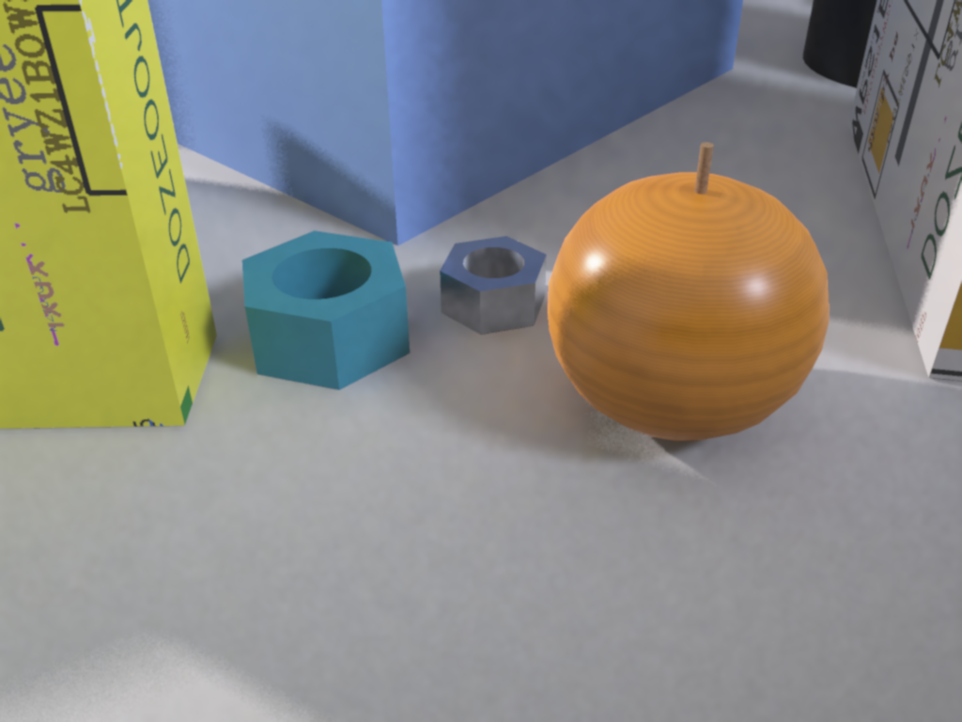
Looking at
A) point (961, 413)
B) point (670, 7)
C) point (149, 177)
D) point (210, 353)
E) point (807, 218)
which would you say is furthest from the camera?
point (670, 7)

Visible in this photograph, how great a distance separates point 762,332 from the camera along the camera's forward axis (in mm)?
184

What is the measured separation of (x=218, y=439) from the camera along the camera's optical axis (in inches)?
8.64

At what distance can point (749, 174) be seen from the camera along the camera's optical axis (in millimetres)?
328

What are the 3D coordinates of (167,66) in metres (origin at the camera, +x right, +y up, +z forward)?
(-0.108, 0.102, 0.332)

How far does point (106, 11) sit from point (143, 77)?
2.1 centimetres

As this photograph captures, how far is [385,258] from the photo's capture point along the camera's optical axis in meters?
0.24

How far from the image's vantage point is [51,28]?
0.17 meters

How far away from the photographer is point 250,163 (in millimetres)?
325

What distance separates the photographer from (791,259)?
18.8cm

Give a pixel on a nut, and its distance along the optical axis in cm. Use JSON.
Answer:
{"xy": [330, 326], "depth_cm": 22.2}

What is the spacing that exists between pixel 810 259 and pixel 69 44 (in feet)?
0.48

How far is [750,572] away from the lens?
187 millimetres

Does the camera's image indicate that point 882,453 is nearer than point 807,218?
Yes

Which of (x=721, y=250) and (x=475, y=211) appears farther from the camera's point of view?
(x=475, y=211)

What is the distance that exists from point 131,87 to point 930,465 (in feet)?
0.61

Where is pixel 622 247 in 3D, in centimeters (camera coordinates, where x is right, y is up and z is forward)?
(2.8, 2.2, 19.0)

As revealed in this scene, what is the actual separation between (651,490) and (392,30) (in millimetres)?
138
